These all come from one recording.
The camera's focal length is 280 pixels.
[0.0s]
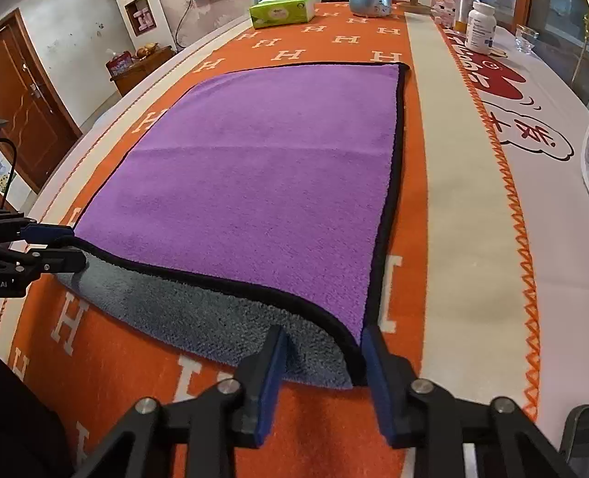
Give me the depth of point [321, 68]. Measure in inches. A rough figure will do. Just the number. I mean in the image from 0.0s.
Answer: 12
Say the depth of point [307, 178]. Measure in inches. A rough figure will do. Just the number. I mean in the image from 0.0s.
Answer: 8
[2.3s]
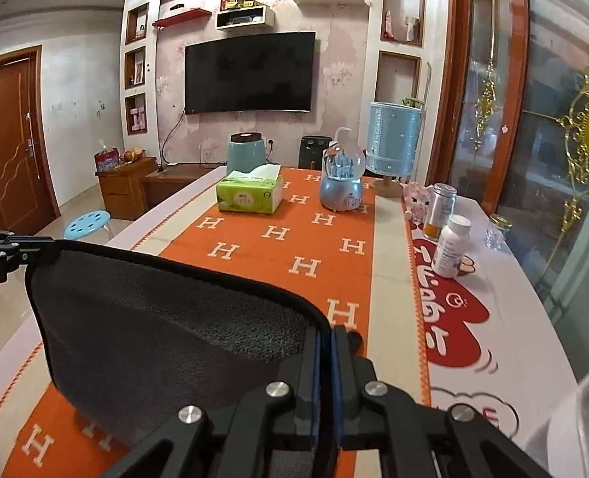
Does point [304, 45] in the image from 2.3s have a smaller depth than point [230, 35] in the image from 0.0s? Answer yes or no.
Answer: no
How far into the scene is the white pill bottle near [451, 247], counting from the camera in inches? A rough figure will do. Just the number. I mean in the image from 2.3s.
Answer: 16
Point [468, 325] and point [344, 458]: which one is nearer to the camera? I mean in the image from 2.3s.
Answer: point [344, 458]
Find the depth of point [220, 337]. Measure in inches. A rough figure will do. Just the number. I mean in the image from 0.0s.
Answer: 5
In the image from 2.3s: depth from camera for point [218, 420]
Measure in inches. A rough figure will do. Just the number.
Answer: 3
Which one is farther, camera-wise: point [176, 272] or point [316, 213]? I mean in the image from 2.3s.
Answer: point [316, 213]
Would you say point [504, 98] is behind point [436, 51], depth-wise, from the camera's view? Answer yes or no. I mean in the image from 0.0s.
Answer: no
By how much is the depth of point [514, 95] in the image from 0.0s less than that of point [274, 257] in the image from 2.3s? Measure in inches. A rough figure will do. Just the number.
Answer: 9
